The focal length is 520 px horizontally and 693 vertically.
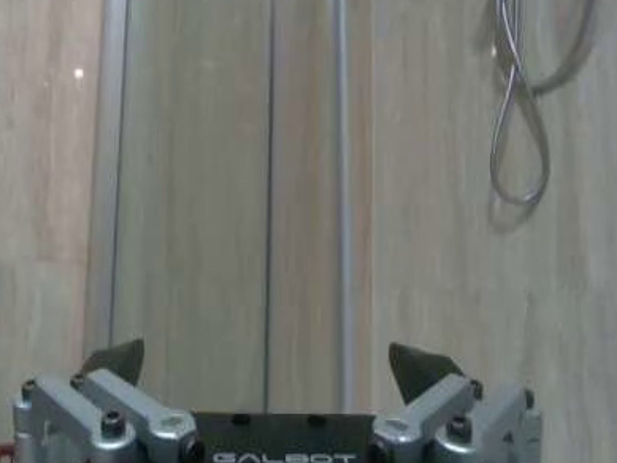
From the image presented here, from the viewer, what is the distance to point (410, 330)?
4.435ft

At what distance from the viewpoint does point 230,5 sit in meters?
0.71

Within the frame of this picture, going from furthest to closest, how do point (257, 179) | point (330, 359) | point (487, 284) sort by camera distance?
point (487, 284) → point (257, 179) → point (330, 359)

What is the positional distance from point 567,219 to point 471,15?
1.463ft

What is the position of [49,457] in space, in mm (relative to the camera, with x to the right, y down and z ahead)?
(-80, 53, 154)

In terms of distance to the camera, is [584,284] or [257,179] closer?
[257,179]

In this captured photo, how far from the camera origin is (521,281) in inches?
47.86

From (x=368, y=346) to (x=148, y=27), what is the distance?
841mm

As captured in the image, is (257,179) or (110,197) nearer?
(257,179)

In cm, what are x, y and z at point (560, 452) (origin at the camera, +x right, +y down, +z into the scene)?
(51.0, 33.6, 114.5)

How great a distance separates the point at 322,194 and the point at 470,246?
78.2 cm

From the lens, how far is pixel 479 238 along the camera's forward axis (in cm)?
127.6

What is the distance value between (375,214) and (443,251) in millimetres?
203

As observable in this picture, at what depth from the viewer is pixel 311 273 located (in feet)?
1.94

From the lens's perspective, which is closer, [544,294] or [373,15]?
[544,294]

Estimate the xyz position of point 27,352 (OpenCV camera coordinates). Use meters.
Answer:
(-0.419, 0.137, 0.733)

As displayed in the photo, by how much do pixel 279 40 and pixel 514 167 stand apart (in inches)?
31.28

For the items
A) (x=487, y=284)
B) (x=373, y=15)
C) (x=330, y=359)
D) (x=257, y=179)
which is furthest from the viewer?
(x=373, y=15)

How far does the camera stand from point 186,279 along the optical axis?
0.71m

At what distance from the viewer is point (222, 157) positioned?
68.9 centimetres

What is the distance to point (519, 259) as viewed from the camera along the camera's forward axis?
122.2cm

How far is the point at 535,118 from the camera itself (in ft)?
4.03

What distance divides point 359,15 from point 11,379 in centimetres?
108.2
